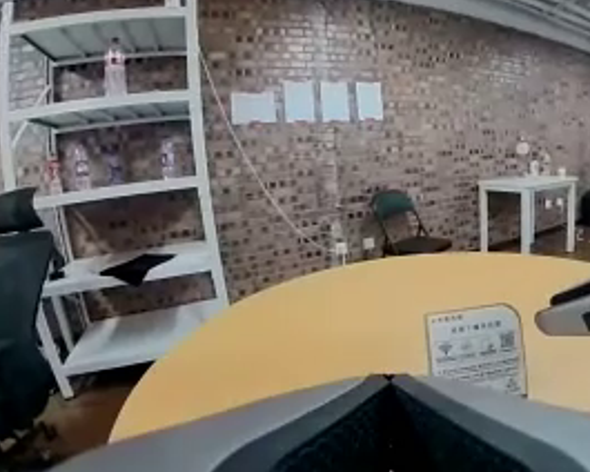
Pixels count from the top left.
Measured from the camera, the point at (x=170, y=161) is 5.8 ft away.
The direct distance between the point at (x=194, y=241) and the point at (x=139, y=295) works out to 1.7 ft.
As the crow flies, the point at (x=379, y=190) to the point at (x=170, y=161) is 4.8 ft.
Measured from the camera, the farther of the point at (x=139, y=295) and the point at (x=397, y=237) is the point at (x=397, y=237).
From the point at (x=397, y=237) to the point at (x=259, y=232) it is 3.5 ft.
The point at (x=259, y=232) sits 7.6 ft from the camera.
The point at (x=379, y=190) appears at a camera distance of 8.1 ft.
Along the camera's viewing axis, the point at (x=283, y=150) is 7.4 ft out.
